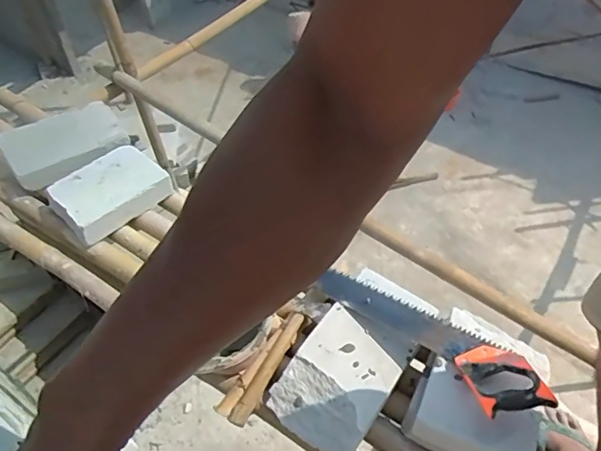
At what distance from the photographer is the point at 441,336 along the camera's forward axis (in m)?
0.983

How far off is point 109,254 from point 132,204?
136 mm

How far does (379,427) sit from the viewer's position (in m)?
1.016

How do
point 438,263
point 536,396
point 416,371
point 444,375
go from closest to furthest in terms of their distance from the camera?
point 536,396 < point 444,375 < point 416,371 < point 438,263

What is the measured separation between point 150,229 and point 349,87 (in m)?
1.201

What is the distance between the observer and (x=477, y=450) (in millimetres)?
875

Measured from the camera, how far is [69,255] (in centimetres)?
121.0

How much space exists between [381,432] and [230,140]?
88.9cm

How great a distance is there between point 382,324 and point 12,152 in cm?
101.3

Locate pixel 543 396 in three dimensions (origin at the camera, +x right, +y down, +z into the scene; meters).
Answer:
(0.401, 0.283, 0.838)

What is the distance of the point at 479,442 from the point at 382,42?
0.834 meters

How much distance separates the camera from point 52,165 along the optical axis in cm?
133.3

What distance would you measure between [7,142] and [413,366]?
113.3cm

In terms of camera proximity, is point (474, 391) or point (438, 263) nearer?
point (474, 391)

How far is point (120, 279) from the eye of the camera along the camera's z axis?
124.8 centimetres

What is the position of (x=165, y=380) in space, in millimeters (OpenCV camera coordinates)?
(-76, 88, 287)

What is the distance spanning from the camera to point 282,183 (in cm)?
27.5

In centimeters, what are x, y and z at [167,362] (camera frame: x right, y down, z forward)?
(-7.6, 7.8, 28.7)

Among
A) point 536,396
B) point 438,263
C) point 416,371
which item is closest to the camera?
point 536,396

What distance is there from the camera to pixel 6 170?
1.338 m

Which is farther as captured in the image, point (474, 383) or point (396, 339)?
point (396, 339)

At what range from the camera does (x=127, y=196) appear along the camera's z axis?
1248mm

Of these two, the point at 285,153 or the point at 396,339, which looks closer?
the point at 285,153
